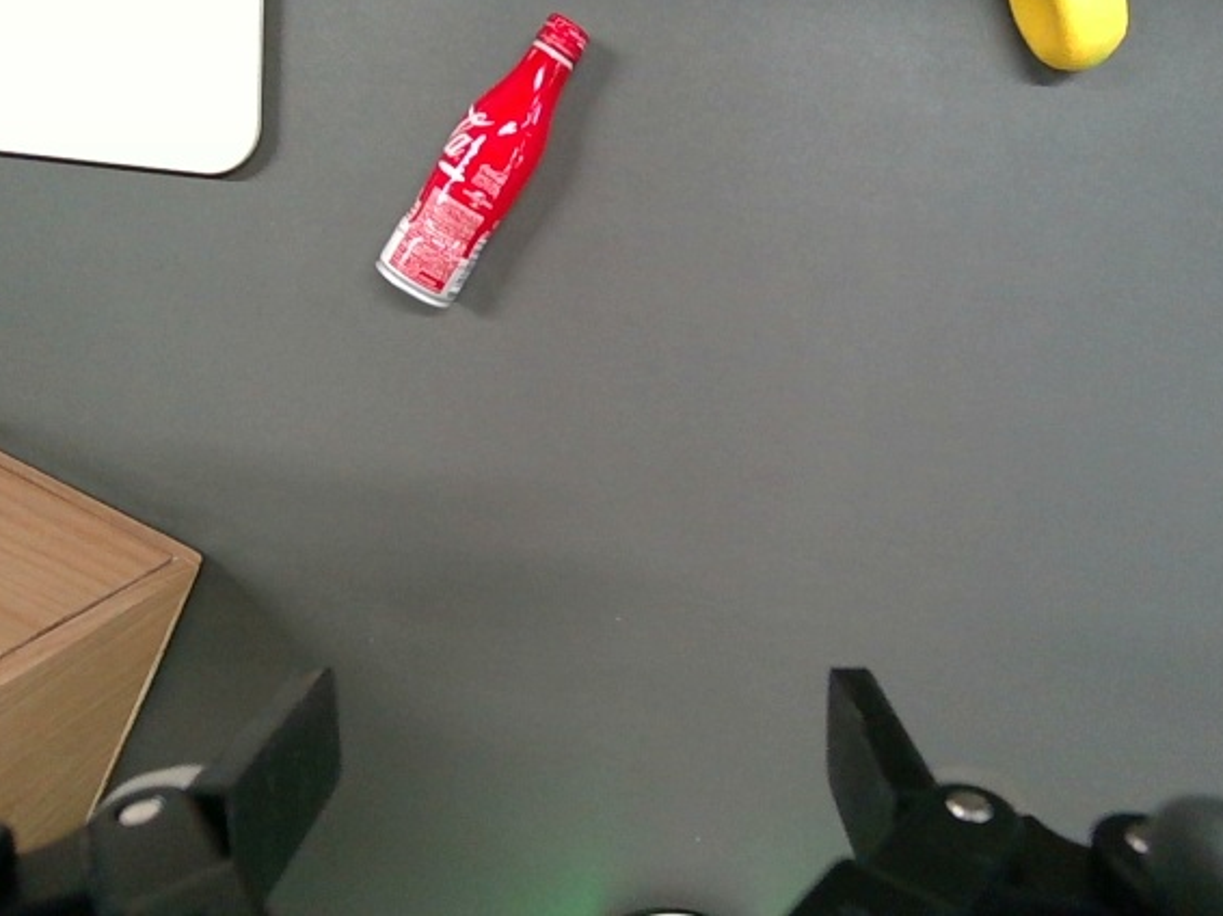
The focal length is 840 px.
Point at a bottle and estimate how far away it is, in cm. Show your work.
Pixel: (493, 150)
Opposite edges: (408, 293), (570, 22)
Size in pixels = √((570 - 408)² + (293 - 22)²) = 316 px
Real size ≈ 19.2 cm
Depth = focal length · real size / size in pixels = 840 · 19.2 / 316 = 51.0 cm
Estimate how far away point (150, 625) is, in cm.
56.4
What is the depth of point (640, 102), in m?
0.528
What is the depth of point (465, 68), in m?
0.530
